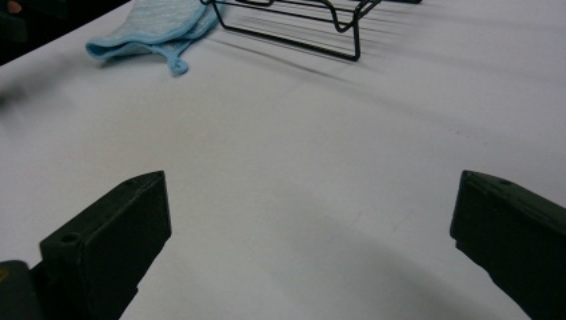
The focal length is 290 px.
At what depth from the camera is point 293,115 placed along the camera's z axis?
0.718 feet

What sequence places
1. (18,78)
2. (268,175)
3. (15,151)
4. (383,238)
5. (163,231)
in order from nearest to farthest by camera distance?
(163,231) < (383,238) < (268,175) < (15,151) < (18,78)

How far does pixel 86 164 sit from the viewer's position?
24.3 cm

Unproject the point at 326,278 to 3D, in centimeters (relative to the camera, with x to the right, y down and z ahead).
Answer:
(2.1, 5.6, 13.6)

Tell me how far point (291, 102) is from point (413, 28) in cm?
13.4

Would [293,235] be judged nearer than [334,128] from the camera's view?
Yes

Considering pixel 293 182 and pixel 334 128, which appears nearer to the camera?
pixel 293 182

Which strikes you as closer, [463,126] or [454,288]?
[454,288]

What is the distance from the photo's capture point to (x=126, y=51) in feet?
1.15

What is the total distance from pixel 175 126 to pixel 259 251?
5.73 inches

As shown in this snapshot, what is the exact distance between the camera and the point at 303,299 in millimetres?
132

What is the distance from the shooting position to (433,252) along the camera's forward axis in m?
0.13

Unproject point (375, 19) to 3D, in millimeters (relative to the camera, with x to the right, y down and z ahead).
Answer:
(92, -138, 284)

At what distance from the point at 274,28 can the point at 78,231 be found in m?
0.31

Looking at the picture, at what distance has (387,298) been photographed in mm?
124

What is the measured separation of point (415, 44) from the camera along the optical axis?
241 mm

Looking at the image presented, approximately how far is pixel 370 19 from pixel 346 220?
224 millimetres

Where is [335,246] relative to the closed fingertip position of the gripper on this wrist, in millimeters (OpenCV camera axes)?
(18, 37, 33)

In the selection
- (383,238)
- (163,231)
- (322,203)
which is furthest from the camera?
(322,203)

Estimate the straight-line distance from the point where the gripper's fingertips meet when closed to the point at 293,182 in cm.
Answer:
6.6

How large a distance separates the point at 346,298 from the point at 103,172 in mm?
206

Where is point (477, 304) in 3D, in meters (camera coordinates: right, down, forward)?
(0.078, 0.058, 0.115)

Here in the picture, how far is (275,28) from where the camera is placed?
32.4 centimetres

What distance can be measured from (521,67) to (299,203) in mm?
177

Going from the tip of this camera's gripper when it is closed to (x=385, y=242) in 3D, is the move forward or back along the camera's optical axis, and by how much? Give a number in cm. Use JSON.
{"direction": "forward", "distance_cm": 2.8}

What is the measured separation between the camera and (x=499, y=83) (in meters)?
0.19

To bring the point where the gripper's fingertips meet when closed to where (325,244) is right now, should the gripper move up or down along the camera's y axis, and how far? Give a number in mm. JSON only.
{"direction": "down", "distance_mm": 37}
